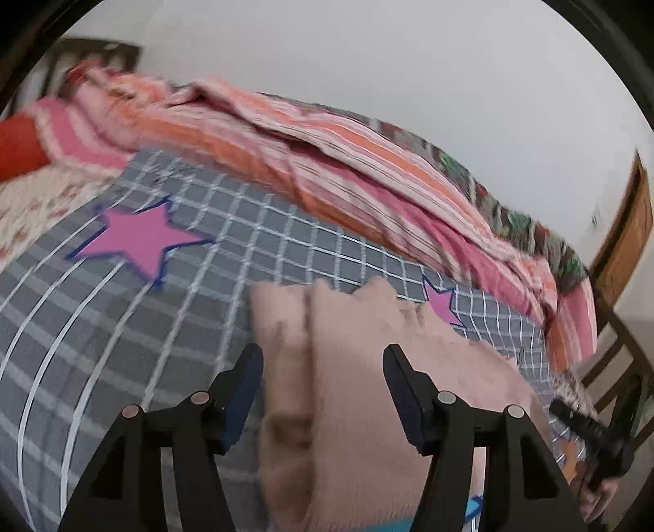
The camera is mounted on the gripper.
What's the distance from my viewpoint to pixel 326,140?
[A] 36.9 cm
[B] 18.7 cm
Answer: A
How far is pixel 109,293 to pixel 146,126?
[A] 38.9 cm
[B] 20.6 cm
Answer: A
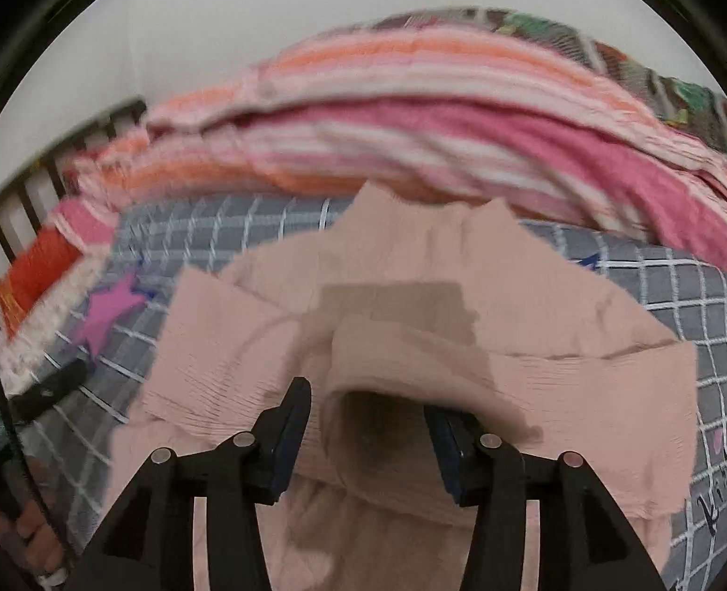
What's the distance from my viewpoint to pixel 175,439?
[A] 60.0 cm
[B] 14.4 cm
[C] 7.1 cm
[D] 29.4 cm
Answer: B
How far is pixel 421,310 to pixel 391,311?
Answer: 2.1 cm
